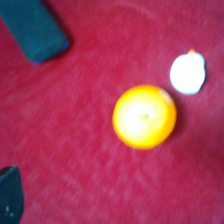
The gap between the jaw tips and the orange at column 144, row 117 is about 182 mm.
